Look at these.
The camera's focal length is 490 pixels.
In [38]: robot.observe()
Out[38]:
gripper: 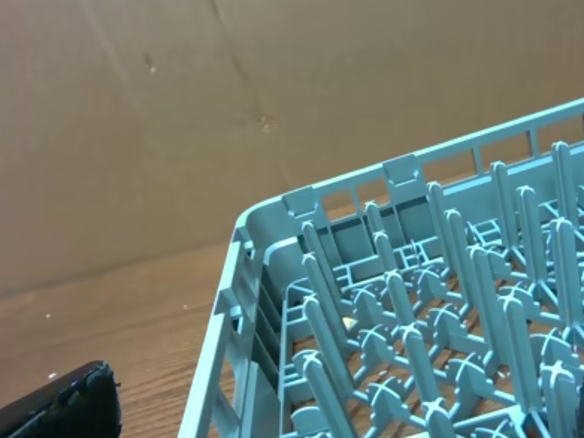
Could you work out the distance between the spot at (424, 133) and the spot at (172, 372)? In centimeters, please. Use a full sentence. The distance separating the spot at (424, 133) and the spot at (172, 372) is roughly 38.1 cm.
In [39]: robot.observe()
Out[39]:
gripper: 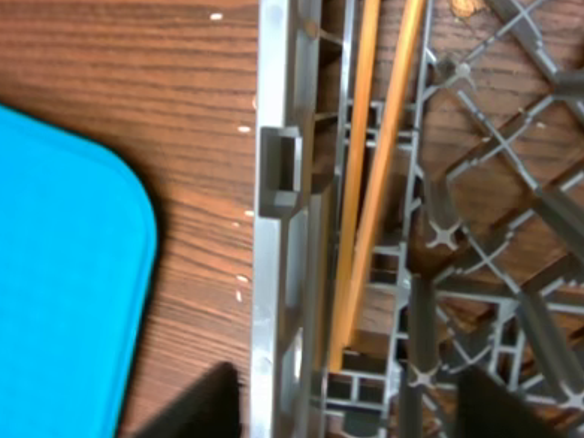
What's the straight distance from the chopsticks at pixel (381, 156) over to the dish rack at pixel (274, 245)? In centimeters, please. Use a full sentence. The distance separating the chopsticks at pixel (381, 156) and the dish rack at pixel (274, 245) is roughly 8.5 cm.
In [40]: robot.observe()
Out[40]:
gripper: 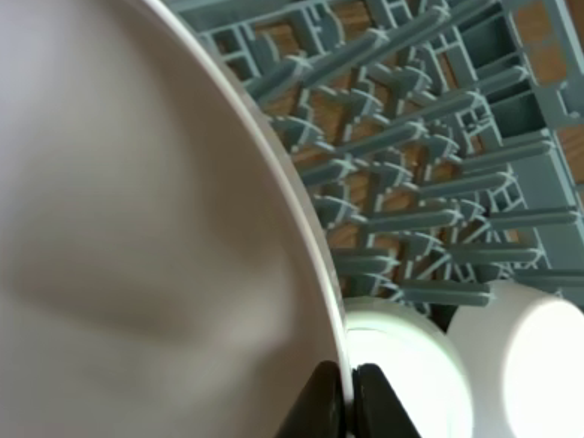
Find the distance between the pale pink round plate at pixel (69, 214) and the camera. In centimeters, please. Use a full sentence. The z-distance from the camera to the pale pink round plate at pixel (69, 214) is 13.0 cm.
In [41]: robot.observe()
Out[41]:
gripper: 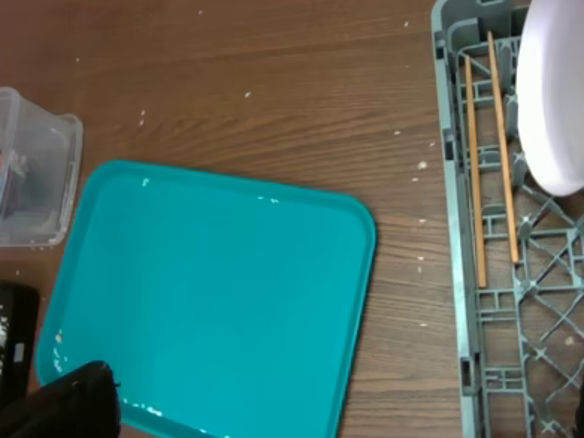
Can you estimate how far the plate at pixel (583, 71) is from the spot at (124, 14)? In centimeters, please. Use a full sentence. Between the spot at (124, 14) and the plate at pixel (583, 71), the distance is 64.9 cm.
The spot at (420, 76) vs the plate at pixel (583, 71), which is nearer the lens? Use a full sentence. Looking at the spot at (420, 76) and the plate at pixel (583, 71), the camera sits closer to the plate at pixel (583, 71).
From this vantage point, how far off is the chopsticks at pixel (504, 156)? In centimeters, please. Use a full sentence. Relative to the camera, the chopsticks at pixel (504, 156) sits at a depth of 45.4 cm.
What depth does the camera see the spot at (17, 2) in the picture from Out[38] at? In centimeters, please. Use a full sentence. The spot at (17, 2) in the picture from Out[38] is at a depth of 57.0 cm.
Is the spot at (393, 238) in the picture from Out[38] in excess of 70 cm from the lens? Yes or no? No.
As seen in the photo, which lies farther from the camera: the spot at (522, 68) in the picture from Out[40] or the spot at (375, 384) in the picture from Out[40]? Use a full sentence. Of the pair the spot at (522, 68) in the picture from Out[40] and the spot at (375, 384) in the picture from Out[40], the one farther out is the spot at (522, 68) in the picture from Out[40].
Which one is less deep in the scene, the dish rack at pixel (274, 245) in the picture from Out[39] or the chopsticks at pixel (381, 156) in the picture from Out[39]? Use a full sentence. Between the dish rack at pixel (274, 245) in the picture from Out[39] and the chopsticks at pixel (381, 156) in the picture from Out[39], the lens is nearest to the dish rack.
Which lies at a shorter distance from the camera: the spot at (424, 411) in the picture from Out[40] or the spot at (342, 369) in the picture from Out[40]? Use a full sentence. In the comparison between the spot at (424, 411) in the picture from Out[40] and the spot at (342, 369) in the picture from Out[40], the closer to the camera is the spot at (342, 369) in the picture from Out[40].
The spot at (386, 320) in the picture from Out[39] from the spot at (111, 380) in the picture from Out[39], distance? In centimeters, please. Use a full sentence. The estimated distance from the spot at (111, 380) in the picture from Out[39] to the spot at (386, 320) in the picture from Out[39] is 18.3 cm.
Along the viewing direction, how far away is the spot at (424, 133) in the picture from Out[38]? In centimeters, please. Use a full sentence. Seen from the camera, the spot at (424, 133) in the picture from Out[38] lies at a depth of 57.4 cm.
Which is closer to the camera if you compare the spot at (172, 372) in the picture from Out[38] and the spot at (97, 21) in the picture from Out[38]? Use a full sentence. Of the two, the spot at (172, 372) in the picture from Out[38] and the spot at (97, 21) in the picture from Out[38], the one nearest the camera is the spot at (172, 372) in the picture from Out[38].
